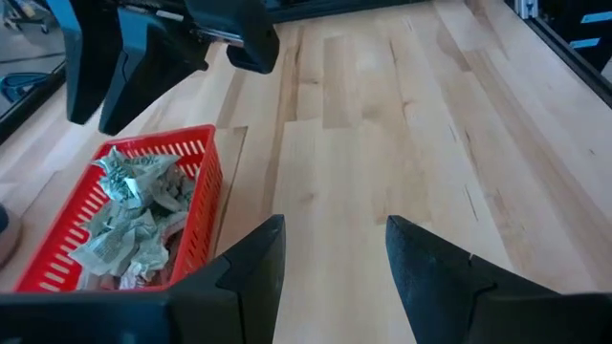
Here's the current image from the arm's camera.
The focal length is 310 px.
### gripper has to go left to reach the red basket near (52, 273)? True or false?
true

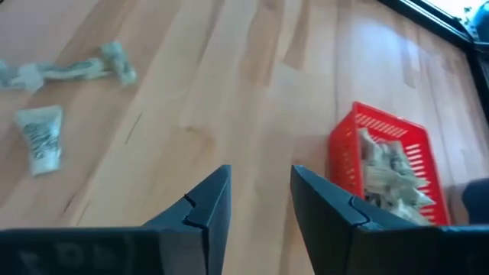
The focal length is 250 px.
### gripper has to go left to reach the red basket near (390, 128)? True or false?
false

